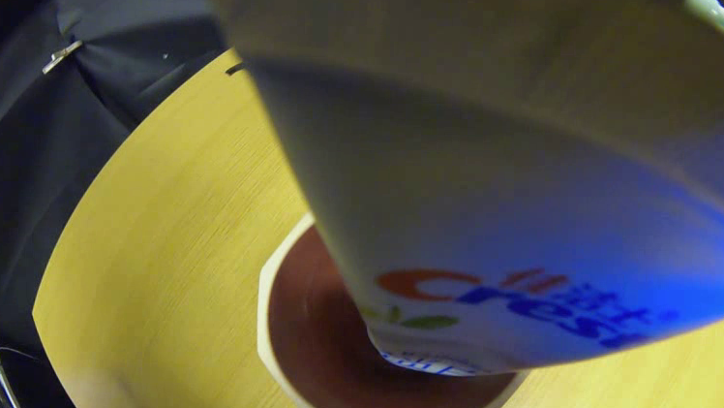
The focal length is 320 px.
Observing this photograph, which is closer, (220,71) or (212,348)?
(212,348)

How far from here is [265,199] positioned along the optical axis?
261 millimetres

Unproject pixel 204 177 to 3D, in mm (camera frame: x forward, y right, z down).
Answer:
(291, -162, -35)

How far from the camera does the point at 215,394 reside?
0.602 ft

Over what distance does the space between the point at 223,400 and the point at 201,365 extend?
0.037 meters

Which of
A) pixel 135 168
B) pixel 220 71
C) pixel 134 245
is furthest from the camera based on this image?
pixel 220 71

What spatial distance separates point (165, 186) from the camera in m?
0.302

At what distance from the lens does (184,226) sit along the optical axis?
26.7 cm

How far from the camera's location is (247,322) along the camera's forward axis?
0.210 m

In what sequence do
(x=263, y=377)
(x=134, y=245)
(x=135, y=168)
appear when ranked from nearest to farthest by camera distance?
(x=263, y=377) → (x=134, y=245) → (x=135, y=168)

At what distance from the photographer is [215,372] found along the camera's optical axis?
0.193 m

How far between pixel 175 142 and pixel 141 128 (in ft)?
0.428

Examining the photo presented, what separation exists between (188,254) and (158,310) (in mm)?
69

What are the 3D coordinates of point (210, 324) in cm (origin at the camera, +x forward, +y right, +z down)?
(21.4, -12.6, 10.5)

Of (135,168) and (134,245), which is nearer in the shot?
(134,245)

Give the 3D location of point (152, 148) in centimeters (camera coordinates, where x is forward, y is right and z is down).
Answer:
(34.5, -28.3, -9.5)

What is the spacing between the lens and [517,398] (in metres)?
0.146

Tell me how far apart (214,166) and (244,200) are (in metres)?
0.070

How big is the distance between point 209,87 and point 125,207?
0.717 feet

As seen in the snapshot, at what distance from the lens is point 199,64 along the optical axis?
581 mm

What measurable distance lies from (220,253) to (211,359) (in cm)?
10.1

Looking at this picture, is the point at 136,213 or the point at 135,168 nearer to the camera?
the point at 136,213

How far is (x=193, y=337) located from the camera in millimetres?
211
